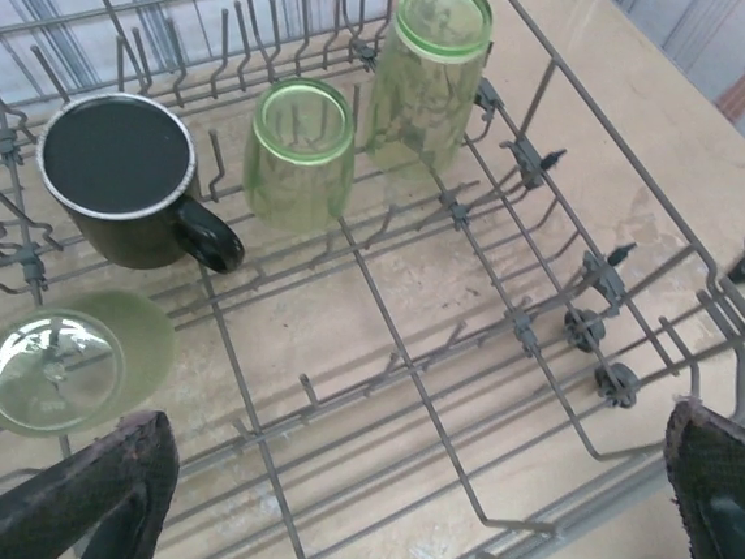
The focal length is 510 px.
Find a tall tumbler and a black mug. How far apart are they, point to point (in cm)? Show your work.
Tall tumbler: pixel (435, 48), depth ≈ 29.8 cm
Black mug: pixel (117, 159), depth ≈ 28.5 cm
Gap in the image plane ≈ 19.2 cm
Depth gap = 29.8 - 28.5 = 1.3 cm
Total distance = √(gap in the image plane² + depth gap²) = √(19.2² + 1.3²) = 19.2 cm
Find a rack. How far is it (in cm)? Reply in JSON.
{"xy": [565, 329], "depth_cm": 39.1}
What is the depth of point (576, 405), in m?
0.388
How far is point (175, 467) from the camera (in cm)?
9.4
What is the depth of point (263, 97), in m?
0.320
